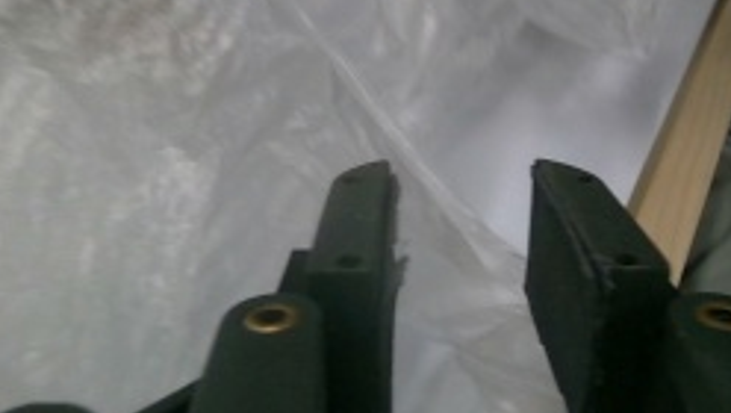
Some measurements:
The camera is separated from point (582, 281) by 79 millimetres.
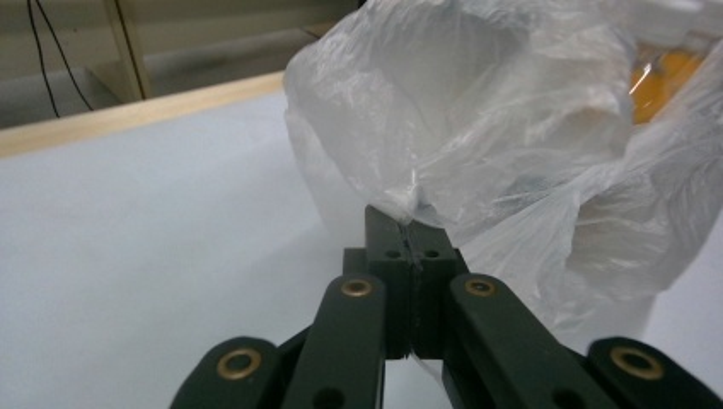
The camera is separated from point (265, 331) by 202 millimetres.
